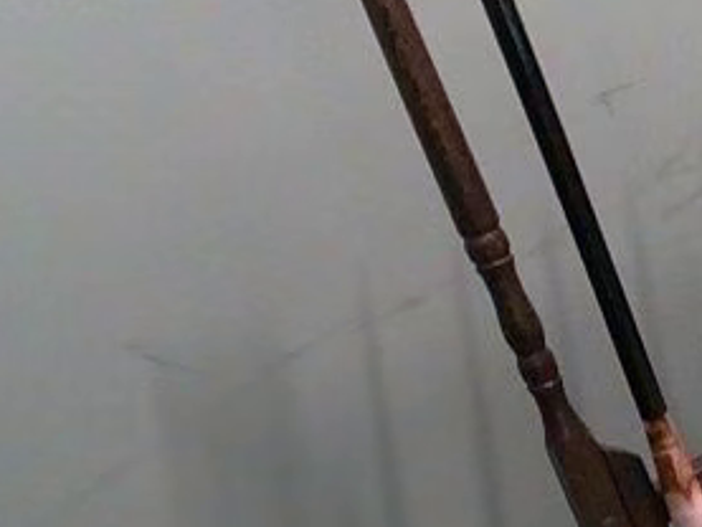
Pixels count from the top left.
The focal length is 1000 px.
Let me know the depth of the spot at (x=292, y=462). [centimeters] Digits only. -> 35.9
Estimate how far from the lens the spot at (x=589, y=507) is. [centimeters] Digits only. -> 24.0
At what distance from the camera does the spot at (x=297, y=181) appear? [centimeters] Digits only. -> 35.6
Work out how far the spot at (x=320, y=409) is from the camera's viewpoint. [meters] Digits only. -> 0.360
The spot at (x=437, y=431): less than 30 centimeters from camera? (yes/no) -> No.
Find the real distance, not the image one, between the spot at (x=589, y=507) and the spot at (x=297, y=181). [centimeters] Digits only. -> 16.5
